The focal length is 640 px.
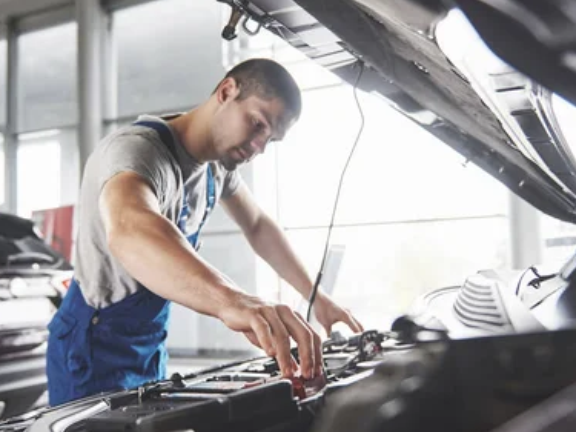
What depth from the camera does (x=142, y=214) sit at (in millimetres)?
1429

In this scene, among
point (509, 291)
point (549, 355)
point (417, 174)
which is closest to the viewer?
point (549, 355)

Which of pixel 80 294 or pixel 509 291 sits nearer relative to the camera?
pixel 509 291

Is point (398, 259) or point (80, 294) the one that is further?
point (398, 259)

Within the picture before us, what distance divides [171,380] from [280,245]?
3.93 feet

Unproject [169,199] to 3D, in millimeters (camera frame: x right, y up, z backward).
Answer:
(-328, 47, -1804)

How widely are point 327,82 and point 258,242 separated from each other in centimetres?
356

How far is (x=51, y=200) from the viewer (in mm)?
7347

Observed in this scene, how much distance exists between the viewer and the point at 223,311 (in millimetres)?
1227

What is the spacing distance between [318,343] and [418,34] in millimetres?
530

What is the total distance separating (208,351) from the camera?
614 cm

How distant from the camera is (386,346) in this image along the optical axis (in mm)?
1398

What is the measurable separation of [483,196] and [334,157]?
4.56 feet

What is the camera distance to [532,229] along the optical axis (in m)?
4.67

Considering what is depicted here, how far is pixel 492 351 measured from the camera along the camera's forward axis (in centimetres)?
65

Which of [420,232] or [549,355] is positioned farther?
[420,232]

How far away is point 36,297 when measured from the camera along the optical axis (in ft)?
9.87

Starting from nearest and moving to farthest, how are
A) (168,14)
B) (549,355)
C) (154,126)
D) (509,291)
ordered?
(549,355) → (509,291) → (154,126) → (168,14)

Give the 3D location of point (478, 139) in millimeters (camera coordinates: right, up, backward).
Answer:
(479, 193, -1600)

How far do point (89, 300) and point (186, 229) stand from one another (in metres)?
0.39

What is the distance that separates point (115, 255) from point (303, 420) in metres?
0.73

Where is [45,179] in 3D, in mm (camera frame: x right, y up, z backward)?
(-2741, 416, -7401)

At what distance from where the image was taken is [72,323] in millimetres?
1856
